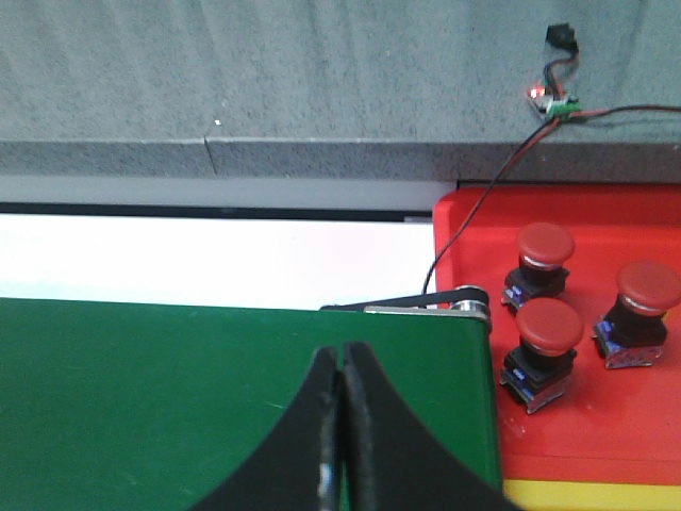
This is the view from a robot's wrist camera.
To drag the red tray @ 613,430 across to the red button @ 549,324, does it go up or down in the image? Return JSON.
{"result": "up"}

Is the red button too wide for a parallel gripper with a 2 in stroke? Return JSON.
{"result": false}

